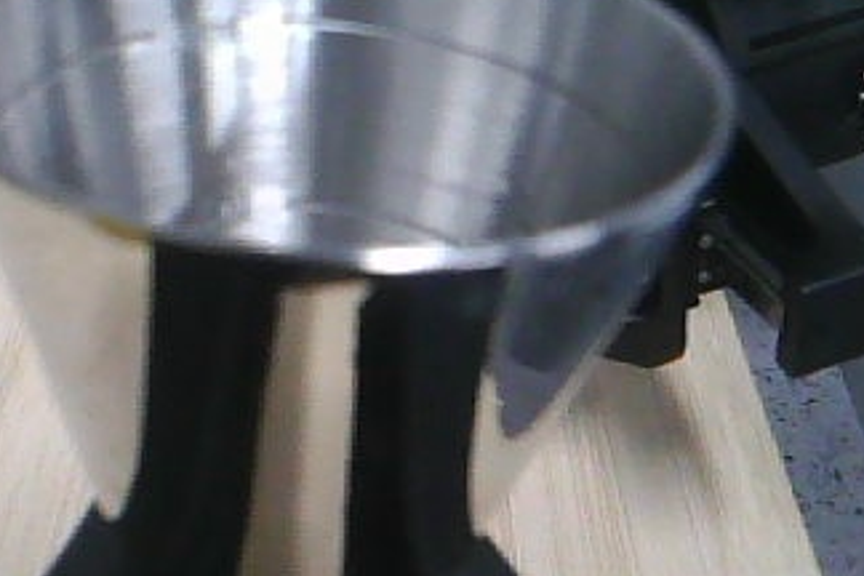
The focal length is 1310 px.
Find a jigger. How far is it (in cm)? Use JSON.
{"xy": [329, 180], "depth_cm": 10.4}
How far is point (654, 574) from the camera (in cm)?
24.6
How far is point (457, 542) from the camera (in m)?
0.086
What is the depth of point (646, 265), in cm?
7.7
